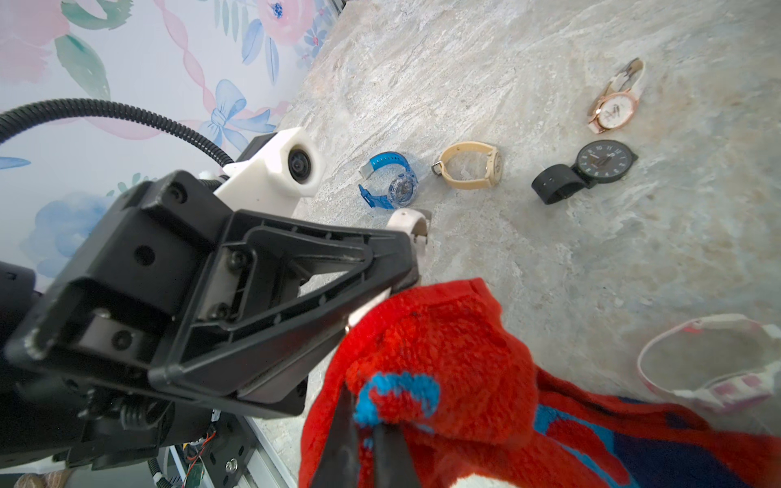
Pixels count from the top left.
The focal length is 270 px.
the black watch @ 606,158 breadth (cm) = 3.2
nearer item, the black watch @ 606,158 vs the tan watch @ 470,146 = black watch
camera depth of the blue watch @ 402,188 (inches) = 12.7
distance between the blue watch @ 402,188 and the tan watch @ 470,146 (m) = 0.088
